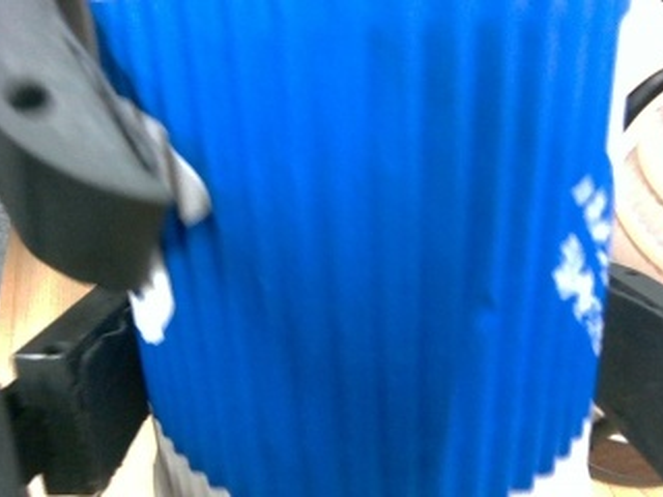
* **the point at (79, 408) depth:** 61mm
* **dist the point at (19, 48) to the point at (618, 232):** 146mm
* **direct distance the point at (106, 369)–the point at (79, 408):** 6mm
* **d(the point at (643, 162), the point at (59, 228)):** 139mm
